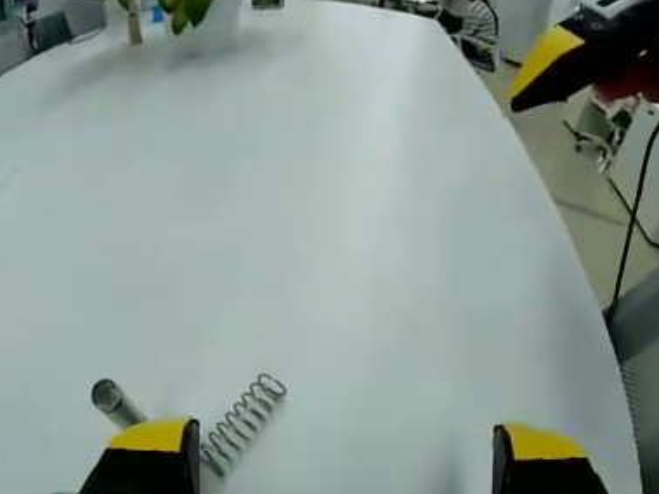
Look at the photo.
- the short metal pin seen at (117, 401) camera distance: 10.0 cm
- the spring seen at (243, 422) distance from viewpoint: 15.1 cm
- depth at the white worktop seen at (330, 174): 30.4 cm
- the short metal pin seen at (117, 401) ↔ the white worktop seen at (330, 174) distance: 24.3 cm
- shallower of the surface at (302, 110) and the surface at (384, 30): the surface at (302, 110)
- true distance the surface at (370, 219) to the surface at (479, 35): 282.9 cm
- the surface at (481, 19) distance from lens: 226.9 cm
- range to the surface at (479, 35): 231.2 cm
